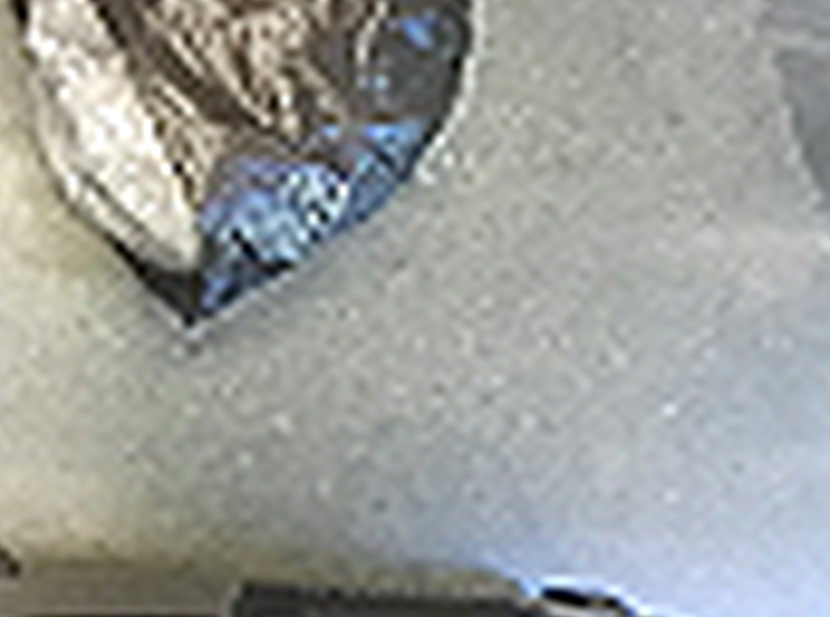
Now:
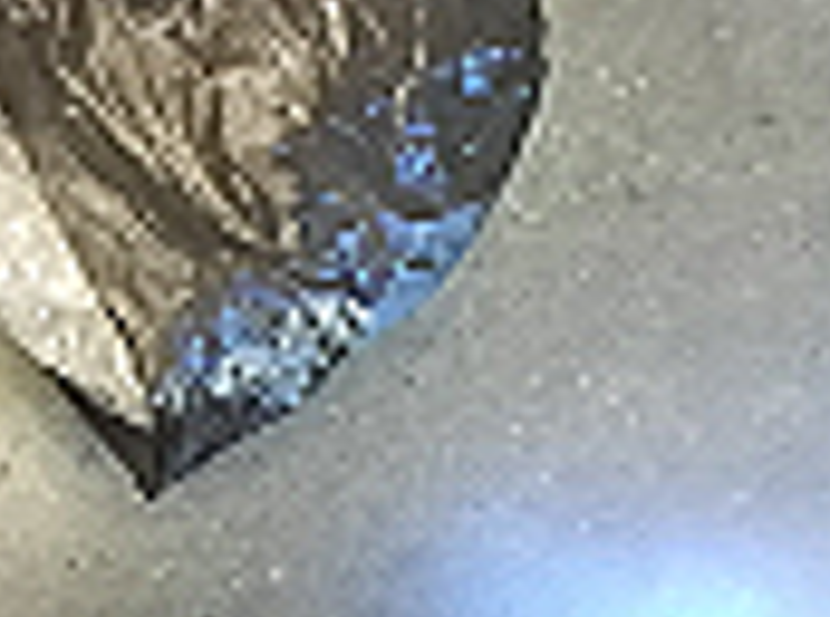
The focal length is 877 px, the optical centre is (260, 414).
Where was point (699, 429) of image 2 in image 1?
[627, 355]
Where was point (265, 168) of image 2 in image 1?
[273, 76]
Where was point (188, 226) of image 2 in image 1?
[223, 109]
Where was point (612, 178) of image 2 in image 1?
[546, 150]
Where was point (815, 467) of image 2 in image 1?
[731, 399]
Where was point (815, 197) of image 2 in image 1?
[720, 180]
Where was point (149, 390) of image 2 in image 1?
[197, 215]
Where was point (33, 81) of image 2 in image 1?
[129, 15]
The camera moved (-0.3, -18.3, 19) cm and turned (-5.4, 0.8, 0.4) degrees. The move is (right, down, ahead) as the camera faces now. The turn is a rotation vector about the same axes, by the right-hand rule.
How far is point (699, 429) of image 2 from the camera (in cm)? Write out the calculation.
Match in image 1: (627, 355)
Lens distortion: small
Without the rotation = (627, 355) rotated by (5.4, -0.8, -0.4) degrees = (616, 269)
Parallax in y = 269 - 429 = -160 px
Pixels from centre = 269 - 414 = -145 px
Depth = (focal length * move down - pixels from centre * move ahead) / parallax = (877 * (-18.3) - (-145) * 19) / (-160) = (-16049.1 - (-2755)) / (-160) = -13294.1 / (-160) = 83.1 cm
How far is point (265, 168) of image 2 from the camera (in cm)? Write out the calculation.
Match in image 1: (273, 76)
Lens distortion: small
Without the rotation = (273, 76) rotated by (5.4, -0.8, -0.4) degrees = (258, -23)
Parallax in y = -23 - 168 = -191 px
Pixels from centre = -23 - 414 = -437 px
Depth = (focal length * move down - pixels from centre * move ahead) / parallax = (877 * (-18.3) - (-437) * 19) / (-191) = (-16049.1 - (-8303)) / (-191) = -7746.1 / (-191) = 40.6 cm
